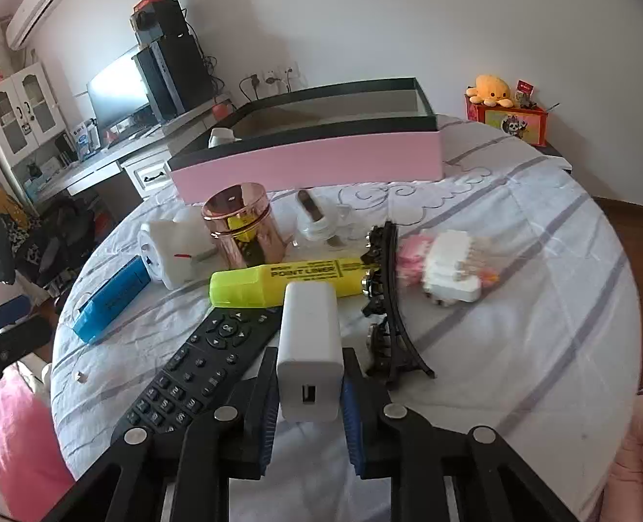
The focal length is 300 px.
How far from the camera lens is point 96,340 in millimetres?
181

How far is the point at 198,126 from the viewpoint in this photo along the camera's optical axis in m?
1.085

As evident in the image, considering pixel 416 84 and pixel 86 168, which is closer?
pixel 416 84

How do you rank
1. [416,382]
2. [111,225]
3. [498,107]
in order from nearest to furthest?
[416,382]
[498,107]
[111,225]

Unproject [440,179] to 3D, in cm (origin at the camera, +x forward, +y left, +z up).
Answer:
(24.2, -10.4, 7.2)

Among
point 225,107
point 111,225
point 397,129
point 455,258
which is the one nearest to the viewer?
point 455,258

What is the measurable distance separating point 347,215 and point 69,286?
2121 mm

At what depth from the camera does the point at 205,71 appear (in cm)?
112.9

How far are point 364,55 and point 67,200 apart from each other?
203.7 centimetres

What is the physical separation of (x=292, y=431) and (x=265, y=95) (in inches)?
57.53

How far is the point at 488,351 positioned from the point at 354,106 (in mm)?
412

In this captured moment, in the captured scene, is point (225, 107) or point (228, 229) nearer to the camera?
point (228, 229)

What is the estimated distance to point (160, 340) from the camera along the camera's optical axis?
0.554ft

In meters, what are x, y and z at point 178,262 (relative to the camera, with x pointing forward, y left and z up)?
(0.191, 0.098, 0.000)

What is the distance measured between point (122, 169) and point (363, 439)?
138.0cm

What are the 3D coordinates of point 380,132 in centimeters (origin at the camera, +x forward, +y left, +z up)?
(22.9, -4.9, 10.6)

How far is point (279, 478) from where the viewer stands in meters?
0.096

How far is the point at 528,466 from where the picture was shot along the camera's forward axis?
0.047 meters

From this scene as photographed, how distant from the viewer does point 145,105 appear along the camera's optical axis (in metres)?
1.199

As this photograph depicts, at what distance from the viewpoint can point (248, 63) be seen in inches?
45.60

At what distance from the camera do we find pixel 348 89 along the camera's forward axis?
40.5cm

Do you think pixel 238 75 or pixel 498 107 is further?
pixel 238 75
